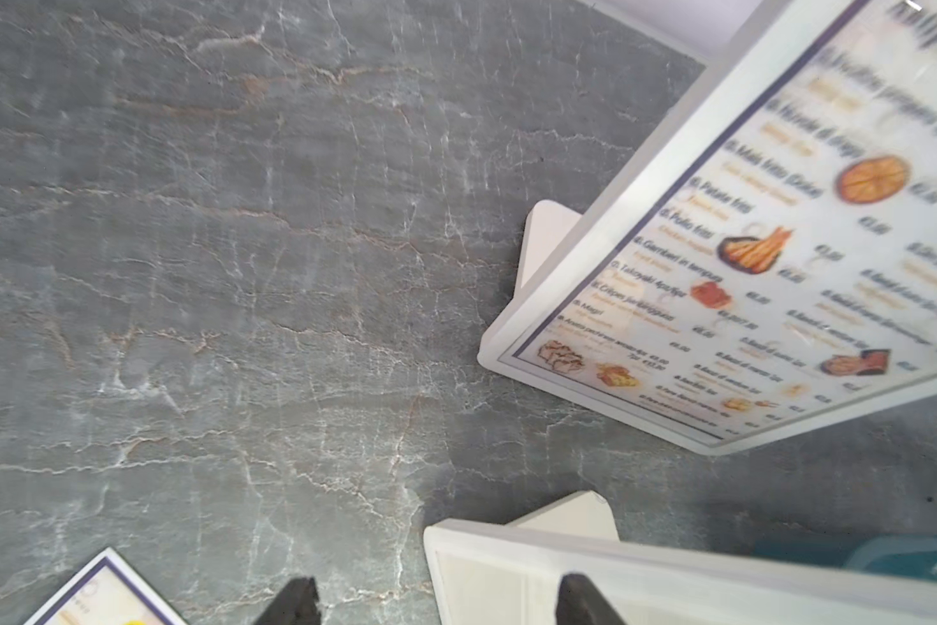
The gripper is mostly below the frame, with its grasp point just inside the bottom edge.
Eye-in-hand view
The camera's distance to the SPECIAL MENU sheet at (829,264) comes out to 14.4 centimeters.
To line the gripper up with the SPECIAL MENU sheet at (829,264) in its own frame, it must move 5.0 centimeters up.
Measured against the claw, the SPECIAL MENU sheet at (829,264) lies right.
